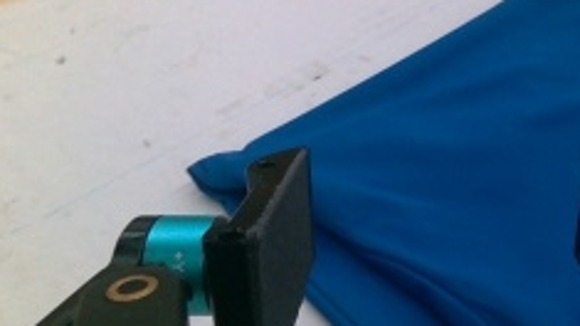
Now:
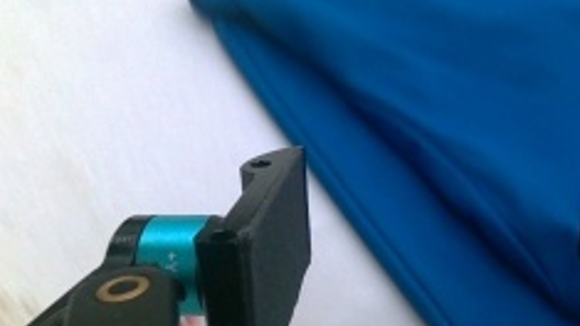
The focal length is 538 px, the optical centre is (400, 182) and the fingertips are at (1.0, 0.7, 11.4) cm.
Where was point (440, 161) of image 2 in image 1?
[448, 300]
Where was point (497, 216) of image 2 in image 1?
out of view
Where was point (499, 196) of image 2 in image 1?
[504, 321]
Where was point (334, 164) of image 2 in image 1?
[345, 308]
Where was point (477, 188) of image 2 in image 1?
[483, 318]
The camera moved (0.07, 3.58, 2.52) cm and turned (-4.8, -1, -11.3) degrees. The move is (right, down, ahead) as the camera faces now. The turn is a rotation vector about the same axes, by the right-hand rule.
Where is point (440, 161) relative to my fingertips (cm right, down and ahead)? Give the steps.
Match in image 1: (448, 300)
Lens distortion: small
Corrected for the turn = (448, 300) rotated by (4.8, 1, 11.3) degrees = (437, 262)
Shift in y = 262 - 161 = 101 px
Pixels from centre = 262 - 182 = 80 px
Depth = (focal length * move down - pixels from centre * move ahead) / shift = (538 * 3.58 - 80 * 2.52) / 101 = (1926.04 - 201.6) / 101 = 1724.44 / 101 = 17.1 cm
Right of the camera = (x - centre x) * depth / focal length = (440 - 400) * 17.1 / 538 = 1.3 cm
Down from the camera = (y - centre y) * depth / focal length = (161 - 182) * 17.1 / 538 = -0.7 cm
From the fingertips = (right, down, depth) - fingertips = (1.3, -0.7, 17.1) - (1.0, 0.7, 11.4) = (0.3, -1.4, 5.7) cm
Would closing now pinch that exact spot? no
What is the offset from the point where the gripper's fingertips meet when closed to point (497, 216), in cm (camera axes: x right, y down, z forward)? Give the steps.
Match in image 1: out of view, so can't triangulate
Depth by eye: about 16.3 cm
Right of the camera = (x - centre x) * depth / focal length = (497 - 400) * 16.3 / 538 = 2.9 cm
Down from the camera = (y - centre y) * depth / focal length = (216 - 182) * 16.3 / 538 = 1.0 cm
From the fingertips = (right, down, depth) - fingertips = (2.9, 1.0, 16.3) - (1.0, 0.7, 11.4) = (1.9, 0.3, 4.9) cm
Would closing now pinch that exact spot? no
